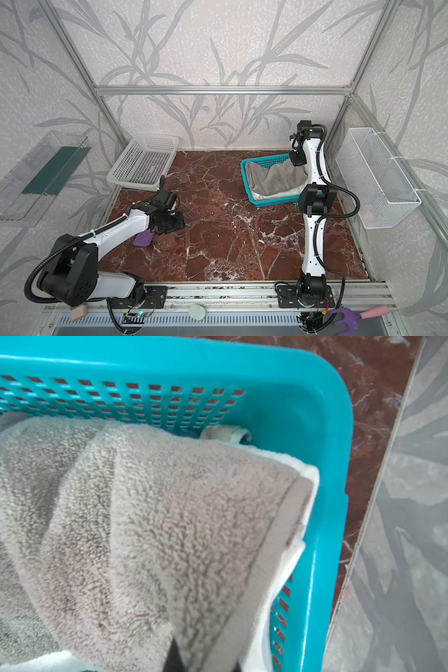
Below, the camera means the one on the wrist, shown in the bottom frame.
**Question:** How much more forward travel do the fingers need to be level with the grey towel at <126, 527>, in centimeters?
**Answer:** Around 2 centimeters

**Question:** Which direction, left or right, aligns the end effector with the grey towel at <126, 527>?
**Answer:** Left

